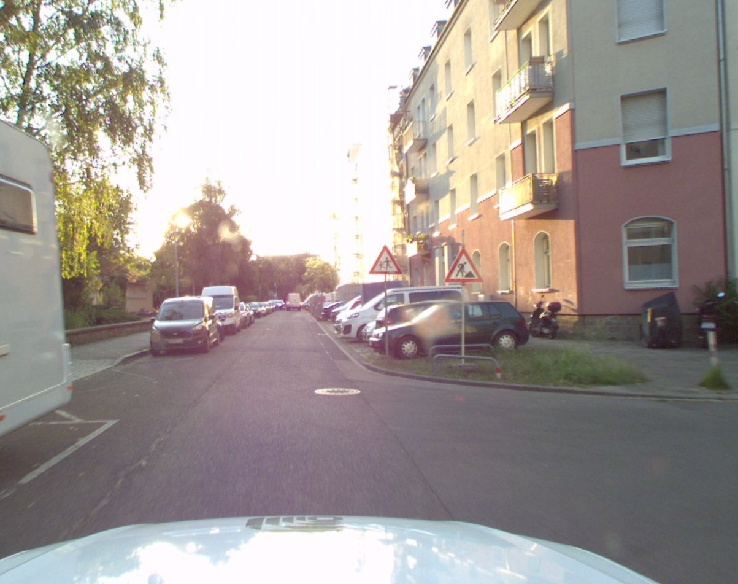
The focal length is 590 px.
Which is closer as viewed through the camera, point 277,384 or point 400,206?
point 277,384

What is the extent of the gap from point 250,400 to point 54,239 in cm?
423

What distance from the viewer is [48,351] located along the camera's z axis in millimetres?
5618

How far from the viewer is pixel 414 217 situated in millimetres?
43056

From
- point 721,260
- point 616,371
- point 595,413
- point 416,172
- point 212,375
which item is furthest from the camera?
point 416,172

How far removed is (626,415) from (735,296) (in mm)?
10906

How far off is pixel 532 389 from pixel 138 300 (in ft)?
168

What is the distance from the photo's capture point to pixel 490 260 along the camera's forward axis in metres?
27.1

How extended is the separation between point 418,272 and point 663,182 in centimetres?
2570

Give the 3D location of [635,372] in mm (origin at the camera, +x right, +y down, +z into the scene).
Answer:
(4546, 1380, 11160)

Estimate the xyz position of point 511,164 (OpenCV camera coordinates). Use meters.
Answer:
(5.37, -4.91, 24.31)

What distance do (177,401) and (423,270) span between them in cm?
3217

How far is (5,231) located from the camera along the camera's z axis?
16.0ft

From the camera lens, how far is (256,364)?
14740mm

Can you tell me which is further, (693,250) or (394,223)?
(394,223)

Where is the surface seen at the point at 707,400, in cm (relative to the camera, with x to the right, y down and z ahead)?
(481, 156, 943)

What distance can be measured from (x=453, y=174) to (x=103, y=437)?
28.0 m

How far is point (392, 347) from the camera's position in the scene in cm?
1529

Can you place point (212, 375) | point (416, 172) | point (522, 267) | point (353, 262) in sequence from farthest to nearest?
1. point (353, 262)
2. point (416, 172)
3. point (522, 267)
4. point (212, 375)

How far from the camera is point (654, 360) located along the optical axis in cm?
1384

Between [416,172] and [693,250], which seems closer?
[693,250]

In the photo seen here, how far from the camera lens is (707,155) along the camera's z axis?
57.3ft

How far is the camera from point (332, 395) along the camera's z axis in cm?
977
